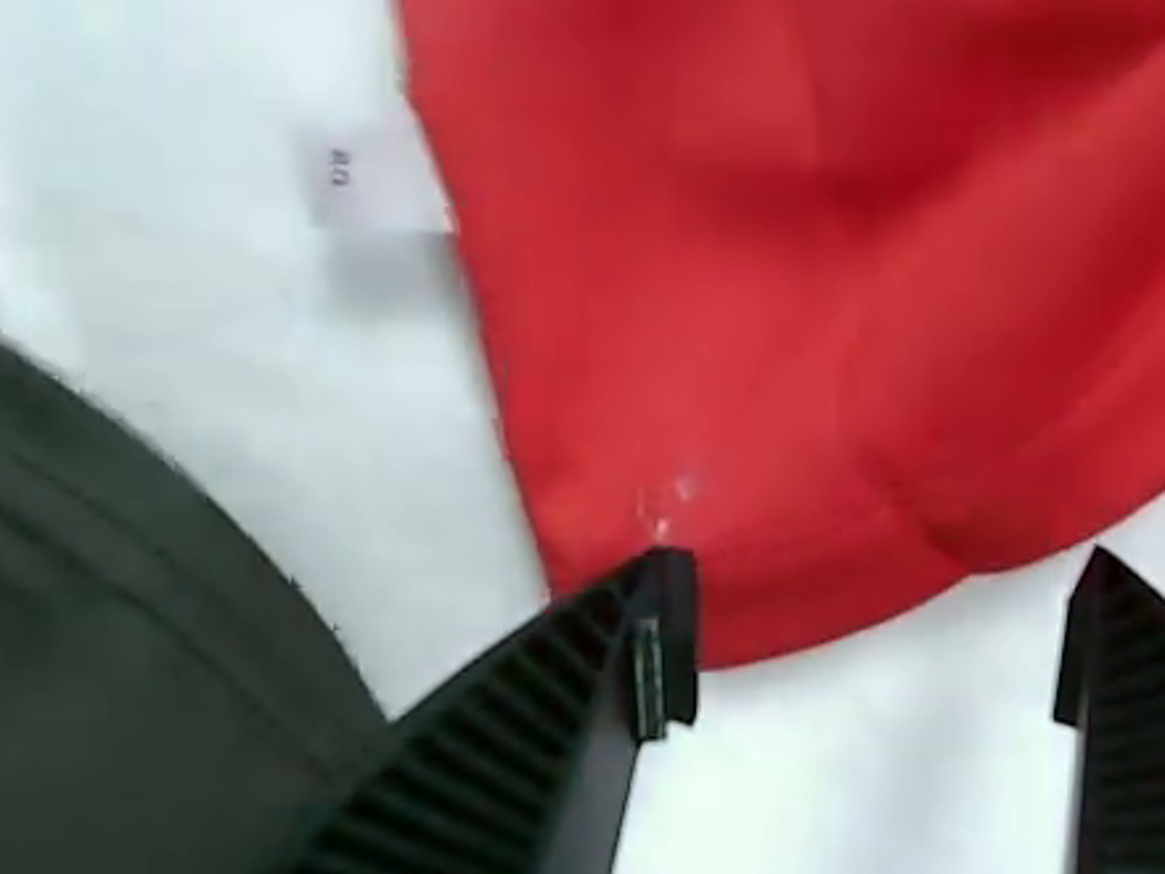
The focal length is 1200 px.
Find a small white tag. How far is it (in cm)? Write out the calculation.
Location: (372, 173)
Opposite edges: (316, 207), (433, 164)
Span in pixels = sqrt((433 - 316)^2 + (207 - 164)^2) = 125 px
Physical span: about 1.6 cm
Depth = focal length * physical span / span in pixels = 1200 * 1.6 / 125 = 15.4 cm
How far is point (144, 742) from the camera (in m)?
0.138
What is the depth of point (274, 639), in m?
0.150
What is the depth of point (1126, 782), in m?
0.093
